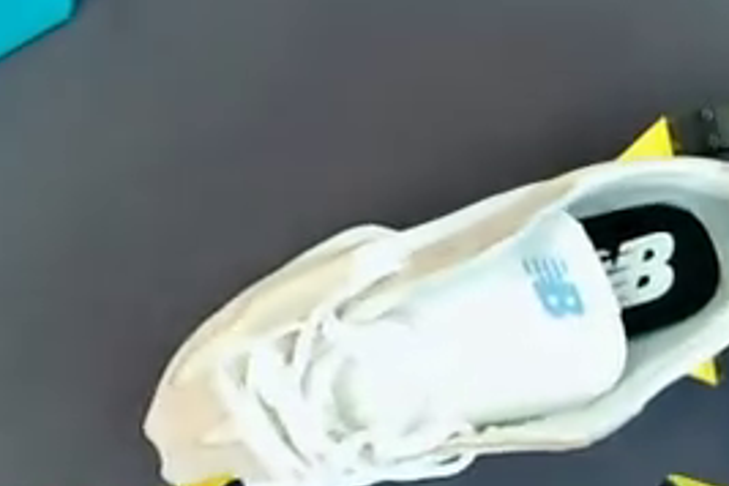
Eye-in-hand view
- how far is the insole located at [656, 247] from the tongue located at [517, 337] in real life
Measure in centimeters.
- about 9.7 cm
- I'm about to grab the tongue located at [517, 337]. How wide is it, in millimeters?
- about 55 mm
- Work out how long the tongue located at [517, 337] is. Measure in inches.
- about 4.0 in
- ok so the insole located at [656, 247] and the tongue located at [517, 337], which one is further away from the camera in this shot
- the insole
